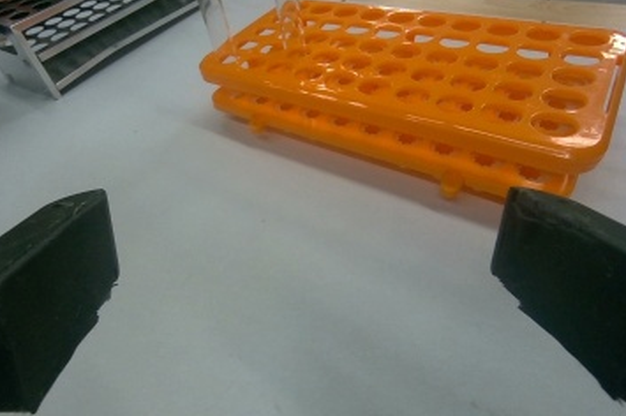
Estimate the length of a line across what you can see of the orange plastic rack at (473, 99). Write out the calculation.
True span: about 23.2 cm
Edge pixels: (207, 80), (612, 121)
Apparent span = sqrt((612 - 207)^2 + (121 - 80)^2) = 407 px
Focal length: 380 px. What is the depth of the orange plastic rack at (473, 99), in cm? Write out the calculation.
Depth = focal length * true span / apparent span = 380 * 23.2 / 407 = 21.7 cm
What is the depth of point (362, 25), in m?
0.28
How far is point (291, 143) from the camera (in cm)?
27.5
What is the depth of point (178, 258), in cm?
21.9
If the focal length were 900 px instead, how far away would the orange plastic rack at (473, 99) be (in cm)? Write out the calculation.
Depth = focal length * true span / apparent span = 900 * 23.2 / 407 = 51.3 cm
